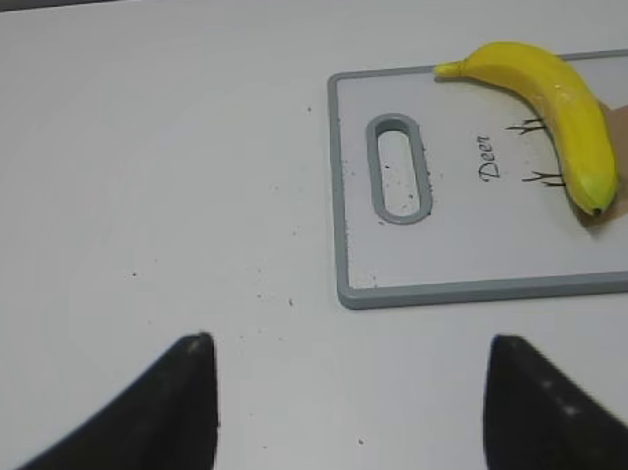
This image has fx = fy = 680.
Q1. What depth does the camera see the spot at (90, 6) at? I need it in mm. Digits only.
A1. 664

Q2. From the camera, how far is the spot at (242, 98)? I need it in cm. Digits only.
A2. 55.1

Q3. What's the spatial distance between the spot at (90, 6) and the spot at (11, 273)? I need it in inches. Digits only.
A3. 12.8

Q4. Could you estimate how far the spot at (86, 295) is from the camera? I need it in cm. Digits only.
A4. 43.9

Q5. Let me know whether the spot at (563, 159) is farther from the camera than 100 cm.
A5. no

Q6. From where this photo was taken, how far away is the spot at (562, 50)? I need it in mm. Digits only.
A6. 552

